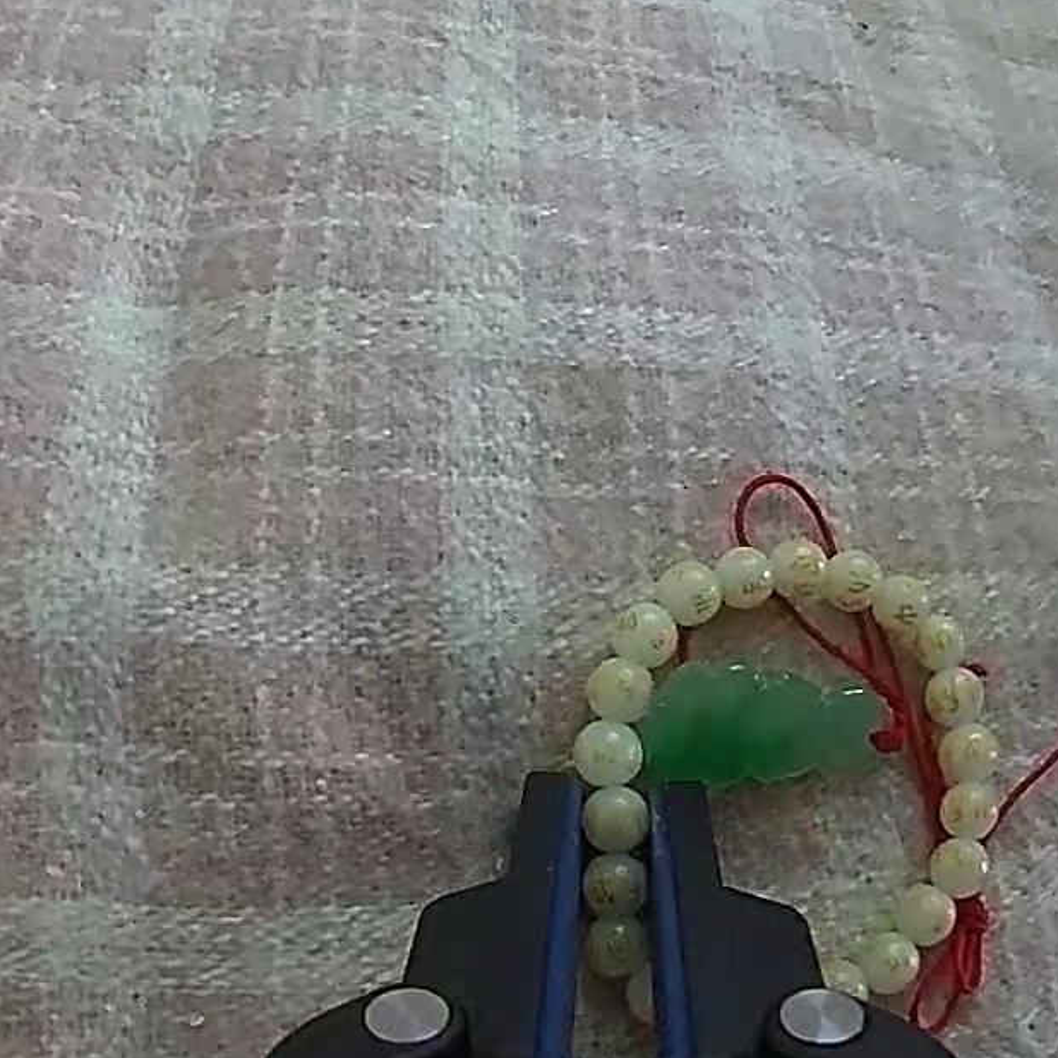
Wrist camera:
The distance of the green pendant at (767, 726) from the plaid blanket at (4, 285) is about 114 mm.
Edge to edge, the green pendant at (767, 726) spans 14 mm.
